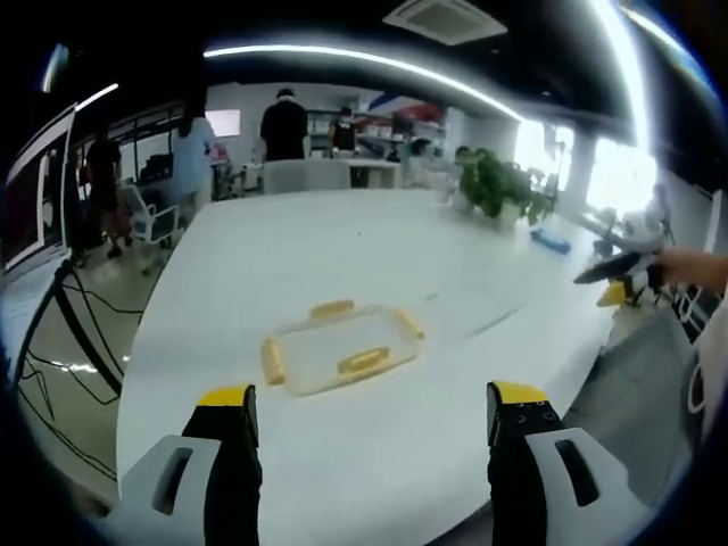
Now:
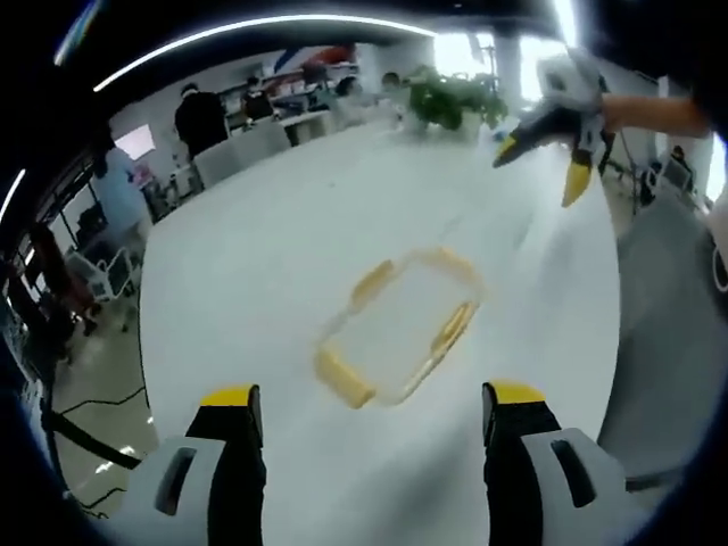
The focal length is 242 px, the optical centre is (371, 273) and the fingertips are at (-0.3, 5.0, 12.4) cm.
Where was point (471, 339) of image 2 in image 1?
[382, 381]
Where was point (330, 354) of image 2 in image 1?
[274, 343]
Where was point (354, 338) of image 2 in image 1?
[297, 342]
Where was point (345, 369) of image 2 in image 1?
[277, 356]
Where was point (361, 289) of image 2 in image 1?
[320, 311]
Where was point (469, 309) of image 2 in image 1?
[389, 358]
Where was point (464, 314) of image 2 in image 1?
[381, 359]
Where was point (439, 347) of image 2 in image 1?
[346, 372]
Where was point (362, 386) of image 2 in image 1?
[280, 371]
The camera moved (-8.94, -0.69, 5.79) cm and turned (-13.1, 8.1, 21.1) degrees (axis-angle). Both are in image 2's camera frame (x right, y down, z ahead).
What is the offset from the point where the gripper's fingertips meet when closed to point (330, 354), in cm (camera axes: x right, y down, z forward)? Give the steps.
Same point in image 1: (274, 343)
Lens distortion: small
Without the rotation = (274, 343) rotated by (13.1, -8.1, -21.1) degrees = (262, 325)
Shift in x = 262 - 330 = -68 px
Pixels from centre = 262 - 371 = -109 px
Depth = (focal length * move right - pixels from centre * move ahead) / shift = (242 * (-8.94) - (-109) * 5.79) / (-68) = (-2163.48 - (-631.11)) / (-68) = -1532.37 / (-68) = 22.5 cm
Right of the camera: about -4.0 cm
Down from the camera: about 7.9 cm
From the fingertips = (right, down, depth) - fingertips = (-4.0, 7.9, 22.5) - (-0.3, 5.0, 12.4) = (-3.7, 2.9, 10.1) cm
If I closed now, would that point be between the fingertips? no
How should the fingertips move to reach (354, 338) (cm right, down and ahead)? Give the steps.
Same point in image 1: (297, 342)
Lens distortion: small
Without the rotation = (297, 342) rotated by (13.1, -8.1, -21.1) degrees = (284, 316)
Shift in x = 284 - 354 = -70 px
Pixels from centre = 284 - 371 = -87 px
Depth = (focal length * move right - pixels from centre * move ahead) / shift = (242 * (-8.94) - (-87) * 5.79) / (-70) = (-2163.48 - (-503.73)) / (-70) = -1659.75 / (-70) = 23.7 cm
Right of the camera = (x - centre x) * depth / focal length = (354 - 371) * 23.7 / 242 = -1.7 cm
Down from the camera = (y - centre y) * depth / focal length = (338 - 273) * 23.7 / 242 = 6.4 cm
From the fingertips = (right, down, depth) - fingertips = (-1.7, 6.4, 23.7) - (-0.3, 5.0, 12.4) = (-1.4, 1.4, 11.3) cm
If I closed now, would that point be between the fingertips? no
